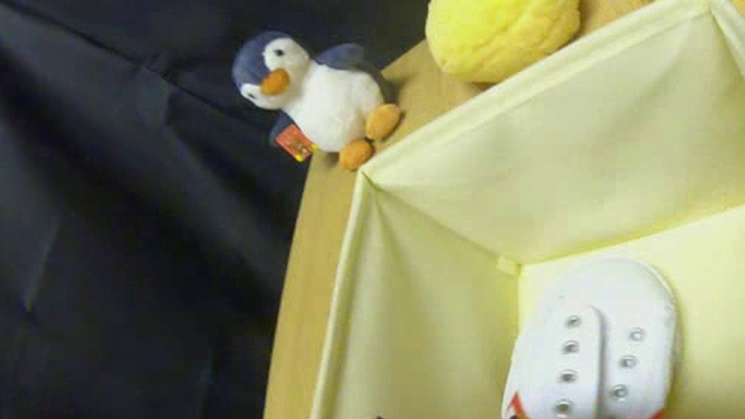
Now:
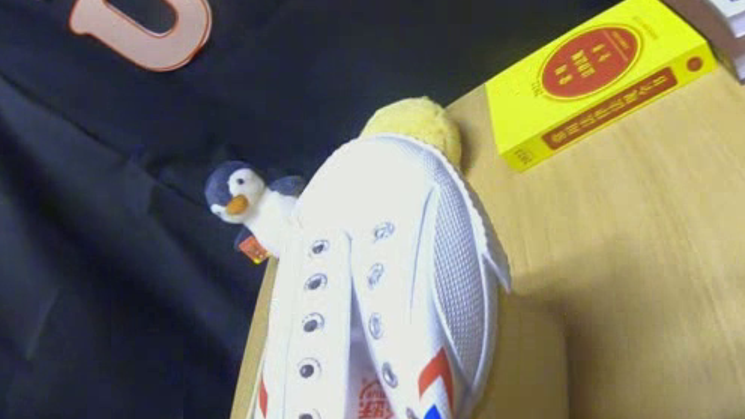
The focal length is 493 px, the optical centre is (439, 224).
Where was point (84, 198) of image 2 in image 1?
[92, 116]
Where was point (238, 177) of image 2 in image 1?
[275, 48]
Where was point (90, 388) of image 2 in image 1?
[102, 336]
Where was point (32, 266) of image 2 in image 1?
[30, 197]
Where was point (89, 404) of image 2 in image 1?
[101, 357]
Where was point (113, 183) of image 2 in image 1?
[125, 97]
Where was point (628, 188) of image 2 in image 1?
out of view
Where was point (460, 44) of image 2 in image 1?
out of view
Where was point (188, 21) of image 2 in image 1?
out of view
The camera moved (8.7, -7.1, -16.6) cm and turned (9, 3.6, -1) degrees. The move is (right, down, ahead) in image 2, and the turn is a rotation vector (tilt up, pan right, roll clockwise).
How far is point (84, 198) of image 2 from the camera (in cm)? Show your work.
Same point in image 1: (92, 116)
Lens distortion: too large to triangulate
Depth: about 95.5 cm
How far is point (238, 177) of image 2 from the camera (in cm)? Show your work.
Same point in image 1: (275, 48)
Lens distortion: too large to triangulate
Depth: about 71.7 cm
